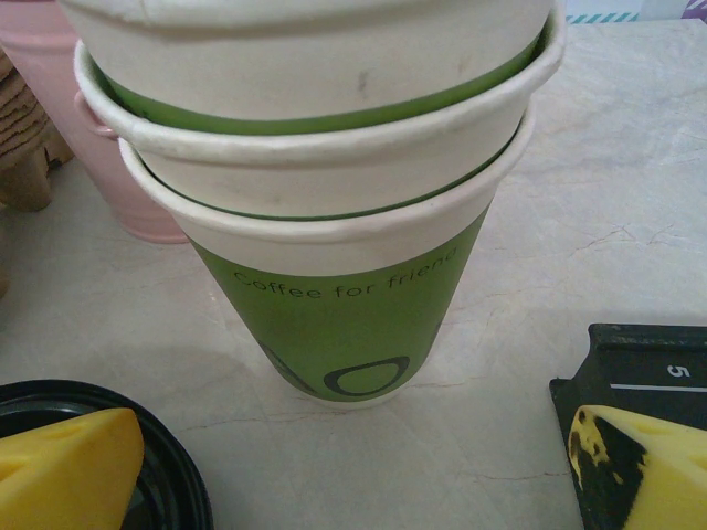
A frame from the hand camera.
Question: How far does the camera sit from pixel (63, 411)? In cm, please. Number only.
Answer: 11.7

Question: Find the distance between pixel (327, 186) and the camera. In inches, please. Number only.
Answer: 2.5

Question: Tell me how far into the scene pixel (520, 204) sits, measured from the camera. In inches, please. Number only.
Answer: 8.8

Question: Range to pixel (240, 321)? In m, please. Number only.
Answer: 0.189

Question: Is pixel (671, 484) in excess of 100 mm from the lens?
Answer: no

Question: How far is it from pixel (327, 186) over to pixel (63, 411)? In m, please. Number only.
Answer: 0.106

